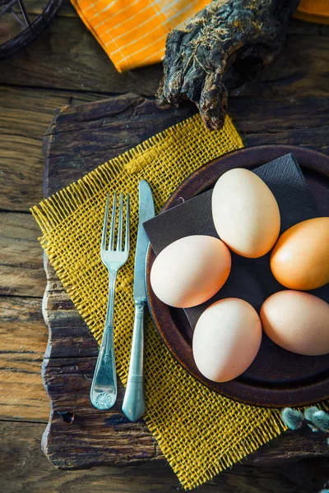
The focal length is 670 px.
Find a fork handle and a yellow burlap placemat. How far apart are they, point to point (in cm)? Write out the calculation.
Fork handle: at (105, 358), depth ≈ 48.7 cm
Yellow burlap placemat: at (85, 279), depth ≈ 50.1 cm
Gap in the image plane ≈ 5.9 cm
Depth gap = 50.1 − 48.7 = 1.4 cm
Total distance = √(gap in the image plane² + depth gap²) = √(5.9² + 1.4²) = 6.1 cm
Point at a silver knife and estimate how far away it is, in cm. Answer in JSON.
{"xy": [139, 298], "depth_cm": 48.8}
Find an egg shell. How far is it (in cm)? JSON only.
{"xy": [245, 213], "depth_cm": 43.5}
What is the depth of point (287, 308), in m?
0.435
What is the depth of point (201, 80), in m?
0.476
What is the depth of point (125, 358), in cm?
49.3
